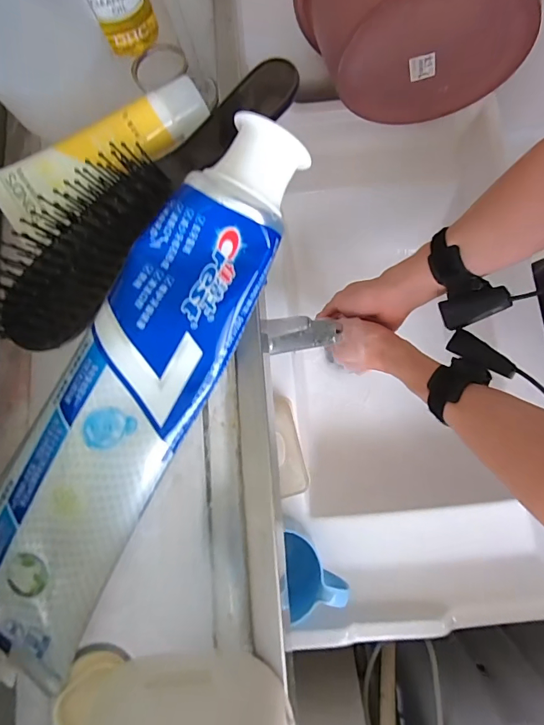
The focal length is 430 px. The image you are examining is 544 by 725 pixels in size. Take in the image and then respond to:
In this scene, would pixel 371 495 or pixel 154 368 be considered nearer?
pixel 154 368

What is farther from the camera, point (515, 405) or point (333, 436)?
point (333, 436)

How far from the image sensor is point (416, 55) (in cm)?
46.2

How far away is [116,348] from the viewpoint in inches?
5.68

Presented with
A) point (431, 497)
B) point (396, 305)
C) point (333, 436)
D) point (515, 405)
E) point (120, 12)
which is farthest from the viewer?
point (333, 436)

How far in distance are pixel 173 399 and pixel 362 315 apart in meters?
0.423

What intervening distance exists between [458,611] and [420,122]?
0.646m

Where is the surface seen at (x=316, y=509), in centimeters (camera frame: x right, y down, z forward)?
(6.2, 18.7, 59.6)

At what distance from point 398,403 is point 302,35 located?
58.7cm

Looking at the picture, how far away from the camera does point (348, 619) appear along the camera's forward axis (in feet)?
1.774

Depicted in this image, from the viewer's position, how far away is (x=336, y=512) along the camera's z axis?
23.39 inches

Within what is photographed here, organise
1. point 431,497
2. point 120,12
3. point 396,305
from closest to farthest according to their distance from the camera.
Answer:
point 120,12 → point 396,305 → point 431,497

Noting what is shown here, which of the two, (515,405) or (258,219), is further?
(515,405)

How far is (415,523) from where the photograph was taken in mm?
579

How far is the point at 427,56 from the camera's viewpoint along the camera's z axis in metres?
0.462

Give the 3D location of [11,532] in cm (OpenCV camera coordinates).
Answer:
(-8.3, 5.2, 15.2)

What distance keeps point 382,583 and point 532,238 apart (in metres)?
0.435

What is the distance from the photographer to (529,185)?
0.337 m

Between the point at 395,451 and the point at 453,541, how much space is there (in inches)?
5.61

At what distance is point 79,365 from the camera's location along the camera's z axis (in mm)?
145

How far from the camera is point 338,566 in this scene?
568 millimetres

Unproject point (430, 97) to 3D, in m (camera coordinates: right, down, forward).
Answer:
(0.220, -0.367, 0.531)

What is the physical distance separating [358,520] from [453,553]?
0.121 metres
